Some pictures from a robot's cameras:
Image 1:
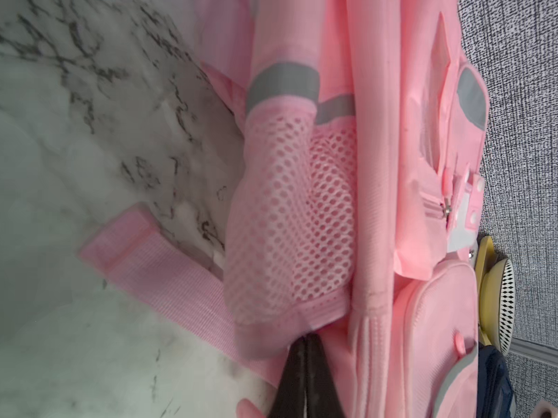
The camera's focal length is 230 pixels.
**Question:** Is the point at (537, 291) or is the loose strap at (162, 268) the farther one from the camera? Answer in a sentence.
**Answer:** It's the point at (537, 291).

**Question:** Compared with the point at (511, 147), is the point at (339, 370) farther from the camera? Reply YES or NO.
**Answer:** NO

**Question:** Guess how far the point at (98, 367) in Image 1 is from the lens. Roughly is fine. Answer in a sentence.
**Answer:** The point at (98, 367) in Image 1 sits about 0.10 m away.

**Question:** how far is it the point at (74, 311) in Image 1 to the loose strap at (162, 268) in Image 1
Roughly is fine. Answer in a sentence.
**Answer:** That's roughly 0.03 m.

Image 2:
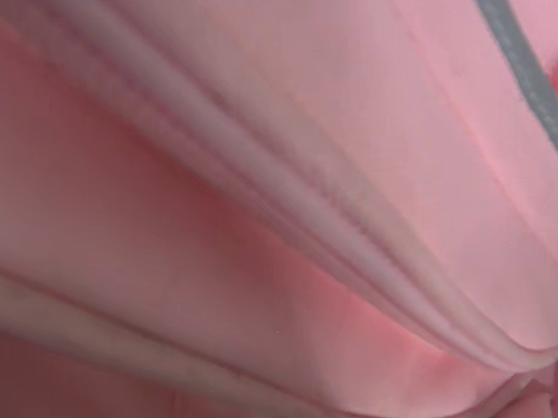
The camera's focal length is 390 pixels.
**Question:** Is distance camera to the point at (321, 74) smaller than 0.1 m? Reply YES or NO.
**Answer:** YES

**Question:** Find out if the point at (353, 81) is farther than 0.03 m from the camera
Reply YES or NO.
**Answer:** YES

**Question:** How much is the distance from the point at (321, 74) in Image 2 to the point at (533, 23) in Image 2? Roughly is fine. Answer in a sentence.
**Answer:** I'd say 0.07 m.

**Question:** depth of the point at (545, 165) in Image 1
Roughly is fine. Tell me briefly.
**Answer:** Roughly 0.36 m from the viewpoint.

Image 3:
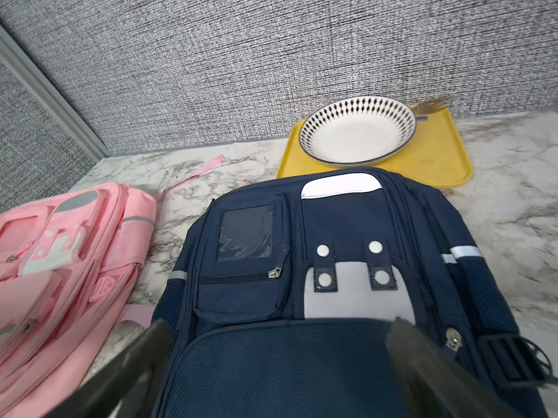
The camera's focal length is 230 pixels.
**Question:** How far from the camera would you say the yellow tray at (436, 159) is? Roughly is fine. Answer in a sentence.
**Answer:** The yellow tray at (436, 159) sits about 0.37 m away.

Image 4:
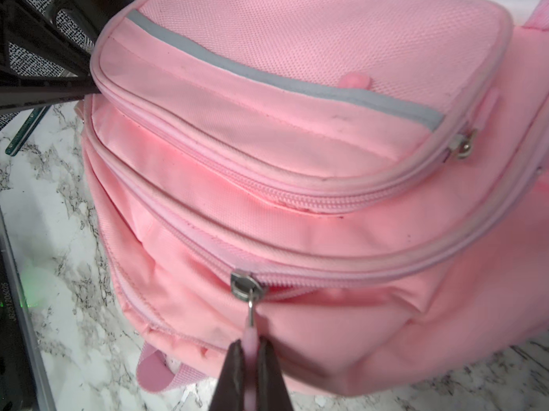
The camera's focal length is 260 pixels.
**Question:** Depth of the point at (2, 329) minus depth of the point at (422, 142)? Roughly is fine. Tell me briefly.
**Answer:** By about 0.13 m.

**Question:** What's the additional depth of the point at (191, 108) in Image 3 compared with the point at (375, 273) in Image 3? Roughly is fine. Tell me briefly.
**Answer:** 0.36 m behind.

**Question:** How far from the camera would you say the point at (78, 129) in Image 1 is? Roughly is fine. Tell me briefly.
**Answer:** Looks like 0.10 m.

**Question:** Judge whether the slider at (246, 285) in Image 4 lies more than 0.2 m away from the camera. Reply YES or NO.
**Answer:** NO

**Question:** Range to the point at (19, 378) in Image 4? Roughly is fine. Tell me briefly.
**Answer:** 0.21 m or so.

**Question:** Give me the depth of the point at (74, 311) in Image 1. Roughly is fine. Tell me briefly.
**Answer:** Estimated at 0.09 m.

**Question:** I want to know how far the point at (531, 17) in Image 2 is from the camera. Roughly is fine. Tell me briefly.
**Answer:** Close to 0.10 m.

